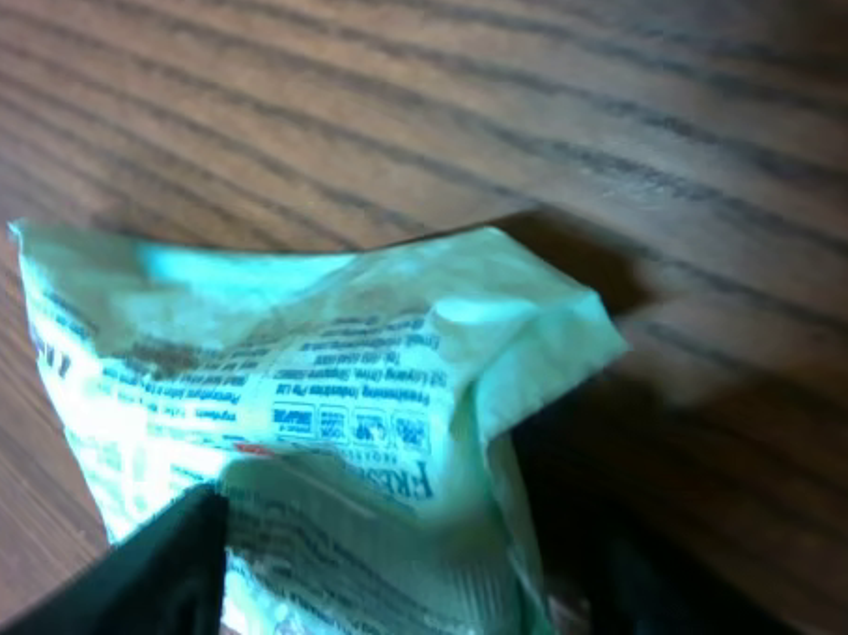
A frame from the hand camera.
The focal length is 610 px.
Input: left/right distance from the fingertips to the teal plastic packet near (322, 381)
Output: 0.013 m left
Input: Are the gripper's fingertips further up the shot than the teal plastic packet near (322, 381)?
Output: no
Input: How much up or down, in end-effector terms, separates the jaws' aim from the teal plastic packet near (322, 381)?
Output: 0.025 m up
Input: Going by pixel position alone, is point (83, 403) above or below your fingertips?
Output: above
